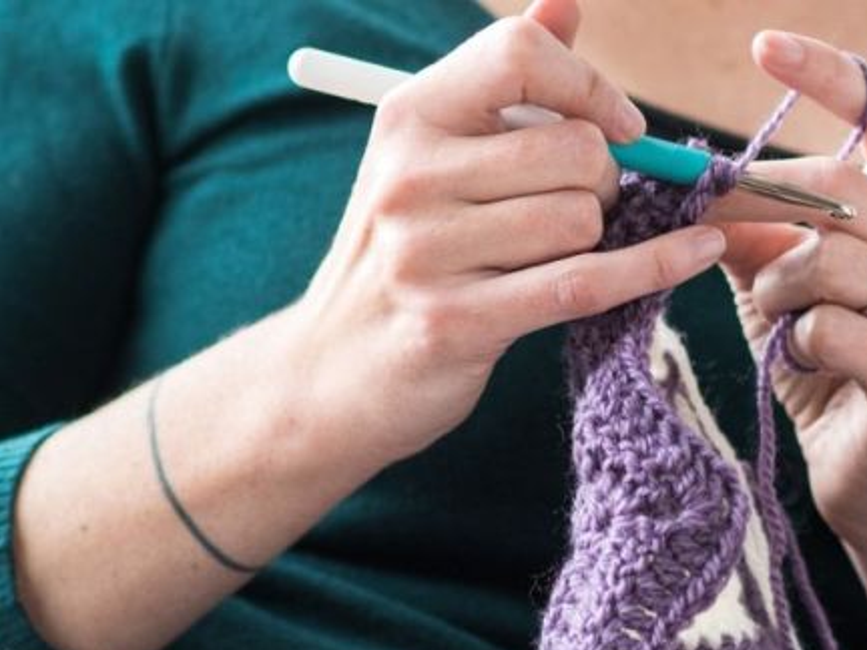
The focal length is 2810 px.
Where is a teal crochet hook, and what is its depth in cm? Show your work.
Pixel: (528, 115)
Edges: (287, 63), (853, 211)
Apparent span = √((853 − 287)² + (211 − 63)²) = 585 px
Physical span ≈ 16.0 cm
Depth = focal length × physical span ÷ apparent span = 2810 × 16.0 ÷ 585 = 76.9 cm
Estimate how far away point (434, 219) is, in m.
0.758
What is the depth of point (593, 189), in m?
0.764
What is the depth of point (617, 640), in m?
0.734
